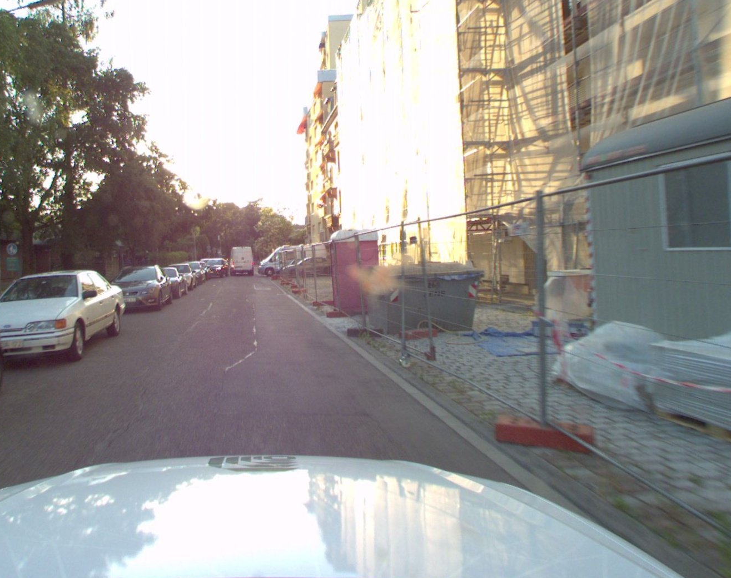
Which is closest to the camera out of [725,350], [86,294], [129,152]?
[725,350]

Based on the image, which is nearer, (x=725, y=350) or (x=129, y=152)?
(x=725, y=350)

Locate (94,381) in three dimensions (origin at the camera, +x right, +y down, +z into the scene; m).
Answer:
(-3.45, 1.18, 6.37)

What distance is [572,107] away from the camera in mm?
13207

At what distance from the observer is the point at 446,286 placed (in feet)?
35.4

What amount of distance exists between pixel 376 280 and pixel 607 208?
16.4 ft

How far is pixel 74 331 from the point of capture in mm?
7628

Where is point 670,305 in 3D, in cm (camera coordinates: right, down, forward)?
(301, 14, 645)

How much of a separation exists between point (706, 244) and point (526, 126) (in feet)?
32.0

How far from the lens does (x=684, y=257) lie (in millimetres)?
6191

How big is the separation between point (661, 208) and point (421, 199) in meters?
16.7

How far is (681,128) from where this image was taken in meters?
6.11

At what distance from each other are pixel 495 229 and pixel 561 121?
19.5 feet

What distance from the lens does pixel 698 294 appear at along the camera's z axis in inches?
241

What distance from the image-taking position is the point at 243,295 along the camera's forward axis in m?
22.5

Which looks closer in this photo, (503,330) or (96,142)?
(503,330)

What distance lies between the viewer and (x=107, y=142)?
26.5 metres

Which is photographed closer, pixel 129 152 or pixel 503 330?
pixel 503 330

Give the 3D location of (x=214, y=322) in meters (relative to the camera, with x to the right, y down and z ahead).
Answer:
(-3.65, 0.82, 12.47)

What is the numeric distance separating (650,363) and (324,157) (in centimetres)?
4746

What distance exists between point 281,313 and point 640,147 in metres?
10.3

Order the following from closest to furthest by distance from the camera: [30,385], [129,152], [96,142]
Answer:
1. [30,385]
2. [96,142]
3. [129,152]

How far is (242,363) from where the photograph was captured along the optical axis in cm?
767
